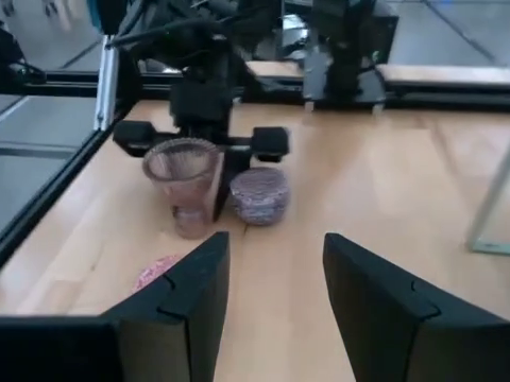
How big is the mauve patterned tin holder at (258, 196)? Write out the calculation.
True size ≈ 6.4 cm
Edge pixels: (259, 167), (259, 225)
Size in pixels = 225 − 167 = 58 px
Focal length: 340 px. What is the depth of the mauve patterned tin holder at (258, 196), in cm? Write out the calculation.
Distance from the camera = focal length × true size / size in pixels = 340 × 6.4 / 58 = 37.5 cm
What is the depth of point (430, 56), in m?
2.861
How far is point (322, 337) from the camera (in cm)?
27.3
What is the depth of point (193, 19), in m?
0.327
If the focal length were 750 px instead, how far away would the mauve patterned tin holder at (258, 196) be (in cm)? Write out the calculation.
Distance from the camera = focal length × true size / size in pixels = 750 × 6.4 / 58 = 82.8 cm
